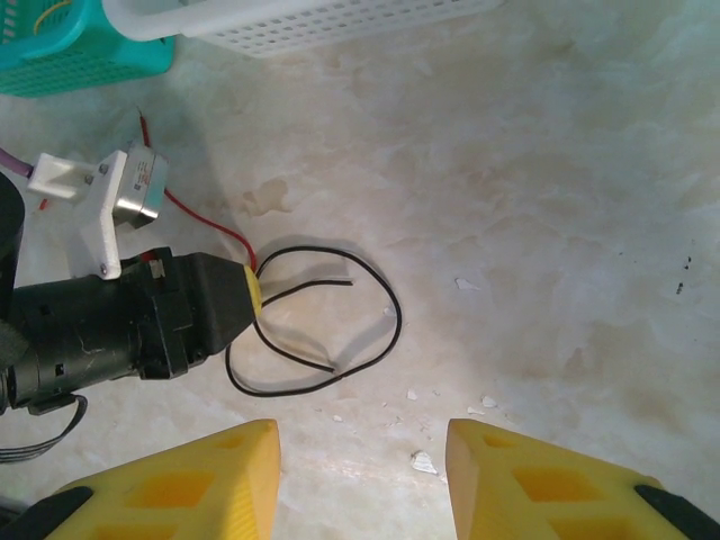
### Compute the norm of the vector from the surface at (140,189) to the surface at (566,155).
About 9.6 inches.

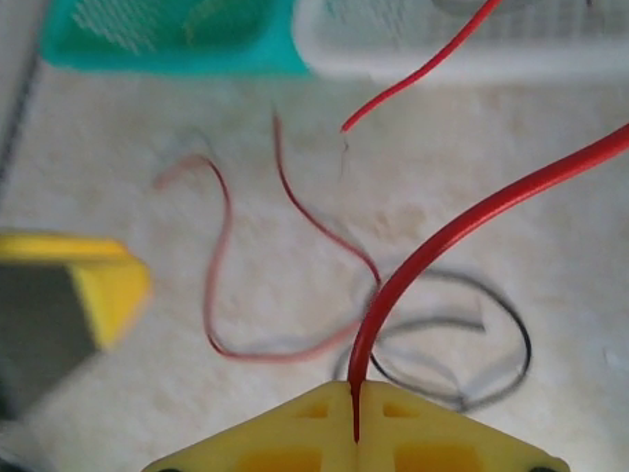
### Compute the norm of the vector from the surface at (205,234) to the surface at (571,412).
About 12.5 inches.

